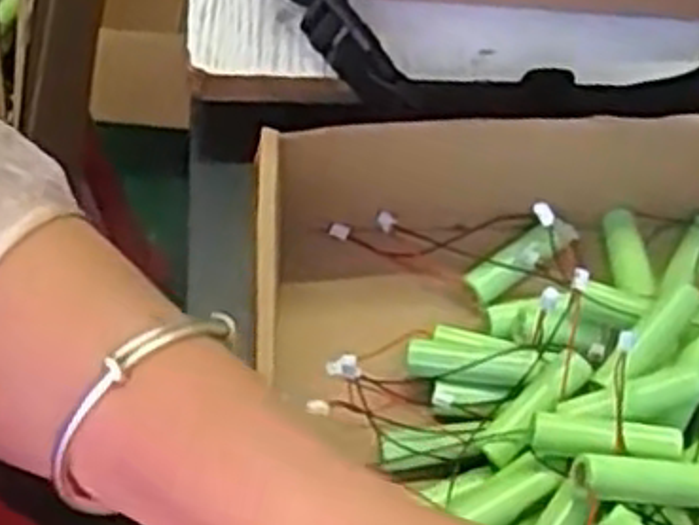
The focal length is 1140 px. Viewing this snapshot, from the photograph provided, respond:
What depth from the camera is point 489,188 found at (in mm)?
448

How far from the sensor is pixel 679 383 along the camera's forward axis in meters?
0.380

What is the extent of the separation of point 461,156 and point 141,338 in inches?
7.27

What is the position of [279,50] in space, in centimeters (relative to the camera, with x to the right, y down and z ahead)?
(-2.8, -8.4, 46.0)

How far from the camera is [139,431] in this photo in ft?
0.889

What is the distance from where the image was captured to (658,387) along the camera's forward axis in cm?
38.0

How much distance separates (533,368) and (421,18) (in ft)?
0.531

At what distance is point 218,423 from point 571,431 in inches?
5.82

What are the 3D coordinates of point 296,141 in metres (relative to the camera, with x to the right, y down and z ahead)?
(-0.019, -0.043, 0.412)

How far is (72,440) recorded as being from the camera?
288 millimetres

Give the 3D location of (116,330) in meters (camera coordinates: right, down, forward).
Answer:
(-0.059, 0.017, 0.286)

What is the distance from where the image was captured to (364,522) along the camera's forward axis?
0.238 meters

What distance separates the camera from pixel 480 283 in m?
0.446

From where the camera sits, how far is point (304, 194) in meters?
0.438

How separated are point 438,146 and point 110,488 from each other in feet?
0.638

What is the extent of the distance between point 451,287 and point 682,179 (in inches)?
3.84

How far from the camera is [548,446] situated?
36.9 centimetres
